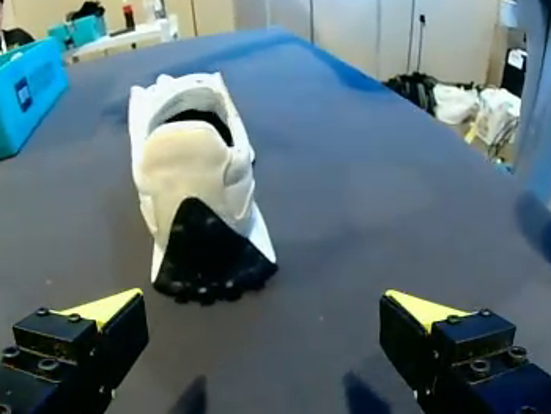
Q: What's the depth of the spot at column 213, row 408 in this frame?
(1) 0.271 meters
(2) 0.168 meters
A: 2
Q: I want the one farther from the camera, the spot at column 227, row 410 or the spot at column 172, row 110.
(1) the spot at column 172, row 110
(2) the spot at column 227, row 410
A: 1
Q: Find the distance between the spot at column 218, row 110 and the camera.
(1) 0.168 meters
(2) 0.369 meters
(3) 0.249 meters
(4) 0.547 meters
A: 3
Q: Say the depth of the spot at column 452, row 25.
(1) 1.144 meters
(2) 2.083 meters
A: 2
Q: Estimate how far from the lens the spot at column 358, row 35 is.
(1) 1.442 meters
(2) 0.682 meters
(3) 2.096 meters
(4) 0.992 meters
A: 3
Q: How far does the spot at column 310, row 7 lie from the point of view of this shot?
(1) 1.236 meters
(2) 3.077 meters
(3) 1.950 meters
A: 3
